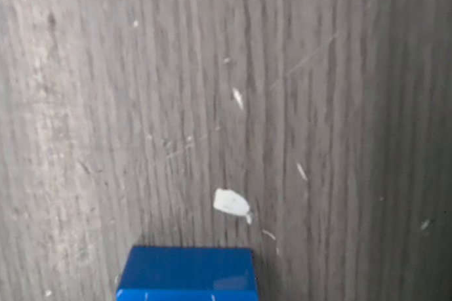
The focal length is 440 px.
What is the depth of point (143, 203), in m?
0.111
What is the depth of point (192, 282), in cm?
9.6
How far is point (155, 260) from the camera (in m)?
0.106
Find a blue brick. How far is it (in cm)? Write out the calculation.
Pixel: (181, 288)
Opposite edges: (116, 290), (257, 287)
Size in the image = √((257 − 116)² + (290 − 287)²) = 141 px
Physical size ≈ 3.0 cm
Distance = focal length × physical size / size in the image = 440 × 3.0 / 141 = 9.4 cm
